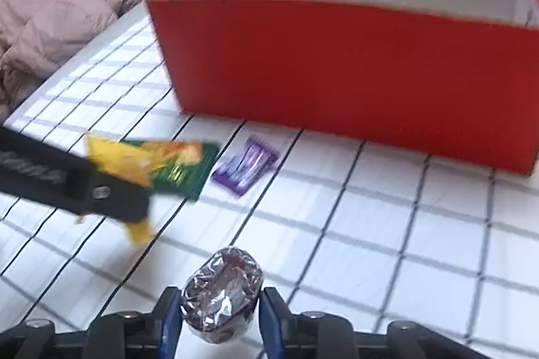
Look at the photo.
**narrower than 0.8 inches, the dark foil sweet at [219, 298]? Write 1 for yes and 0 for no.**
0

**How much distance lies between the dark foil sweet at [219, 298] and the red box at [424, 43], point to point? Measure in inches.**
7.6 inches

